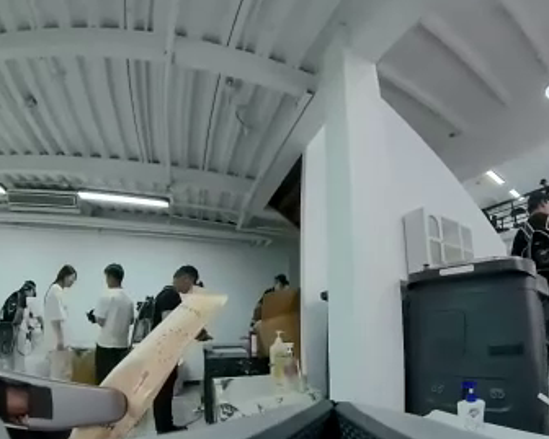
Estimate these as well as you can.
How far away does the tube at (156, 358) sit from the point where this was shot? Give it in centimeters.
Approximately 19 centimeters.
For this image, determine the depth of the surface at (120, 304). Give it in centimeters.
Estimated at 266 centimeters.
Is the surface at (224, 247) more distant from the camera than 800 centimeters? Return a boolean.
false
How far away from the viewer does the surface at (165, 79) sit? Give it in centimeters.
Estimated at 178 centimeters.
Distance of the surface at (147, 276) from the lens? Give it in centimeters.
That's 388 centimeters.
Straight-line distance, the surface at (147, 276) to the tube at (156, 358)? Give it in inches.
Just about 167 inches.
